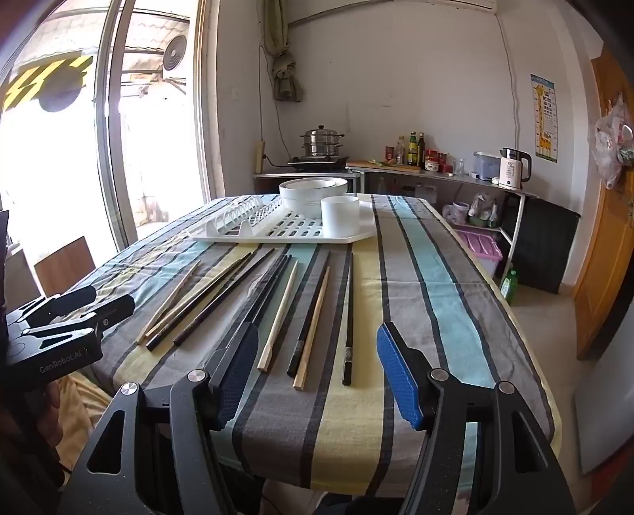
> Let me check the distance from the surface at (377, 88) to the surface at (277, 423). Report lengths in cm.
195
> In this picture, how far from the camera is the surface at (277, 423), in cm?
15
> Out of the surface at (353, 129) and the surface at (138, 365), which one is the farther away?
surface at (353, 129)
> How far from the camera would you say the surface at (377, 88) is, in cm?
140
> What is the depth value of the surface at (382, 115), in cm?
148
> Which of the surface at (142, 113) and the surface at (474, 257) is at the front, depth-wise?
surface at (474, 257)
